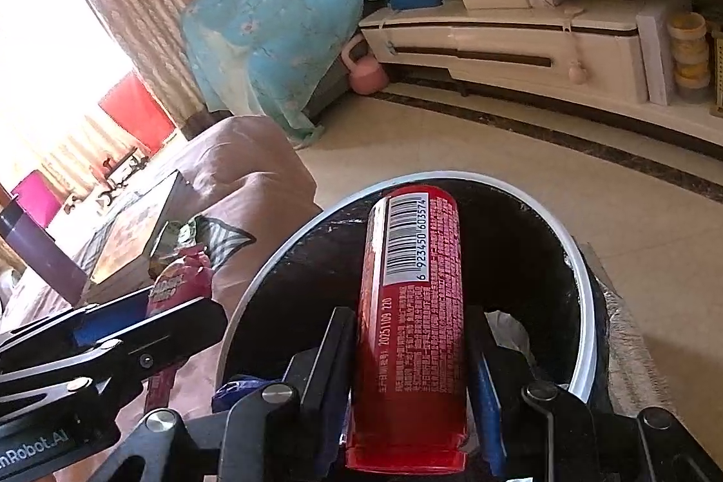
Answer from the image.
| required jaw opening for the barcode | 0.013 m |
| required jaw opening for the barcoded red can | 0.028 m |
